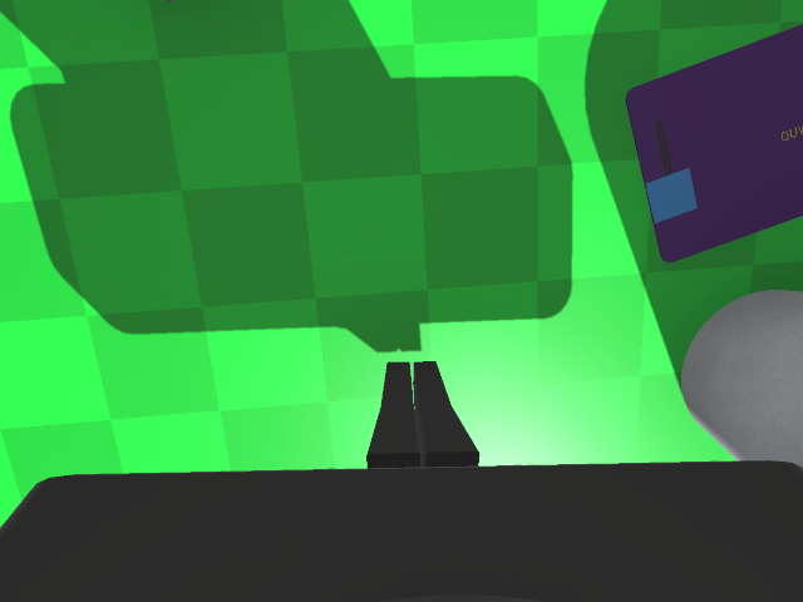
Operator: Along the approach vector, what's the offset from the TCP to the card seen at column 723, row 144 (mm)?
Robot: 29 mm along the approach axis.
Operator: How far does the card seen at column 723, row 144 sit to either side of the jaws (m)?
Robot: About 0.093 m to the right, I think.
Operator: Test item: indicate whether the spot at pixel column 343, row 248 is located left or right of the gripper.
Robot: Left.
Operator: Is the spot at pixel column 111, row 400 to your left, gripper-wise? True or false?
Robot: True.
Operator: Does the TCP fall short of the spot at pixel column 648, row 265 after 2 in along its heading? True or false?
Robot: False.
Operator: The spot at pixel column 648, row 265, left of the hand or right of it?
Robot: Pretty sure it's right.
